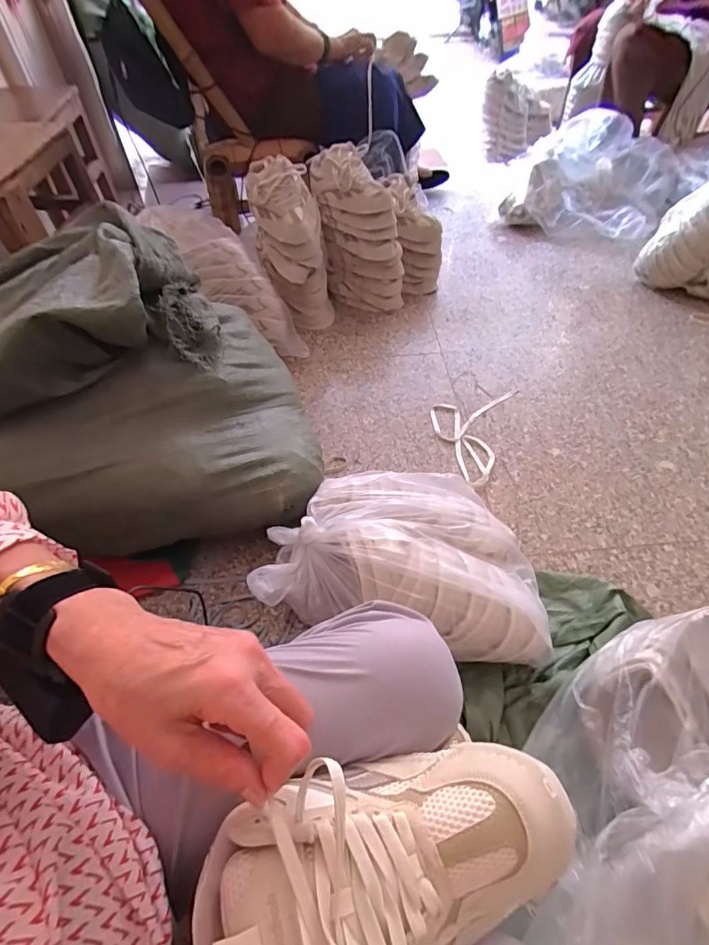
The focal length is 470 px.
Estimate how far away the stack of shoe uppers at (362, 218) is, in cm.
129.5
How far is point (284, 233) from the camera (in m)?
1.146
